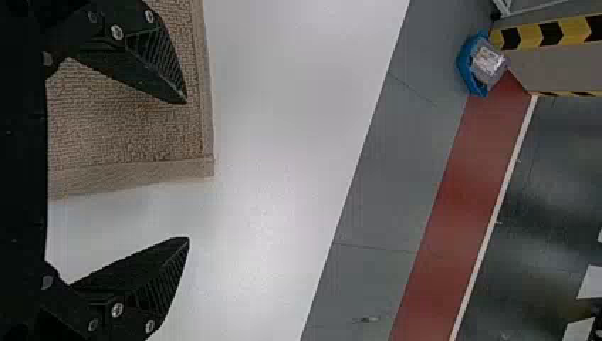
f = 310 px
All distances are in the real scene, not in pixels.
From the spot at (110, 225) to the spot at (518, 148) it is 9.4 feet.
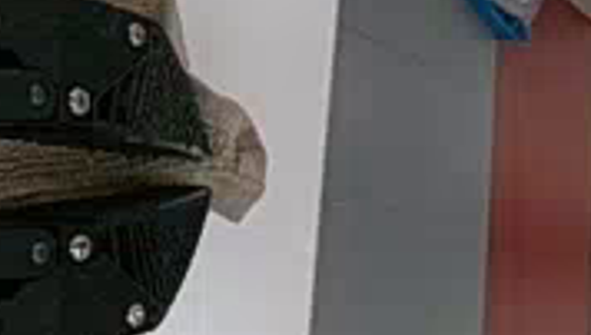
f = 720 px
From the spot at (459, 270) to the spot at (277, 81) it is 5.4 feet.
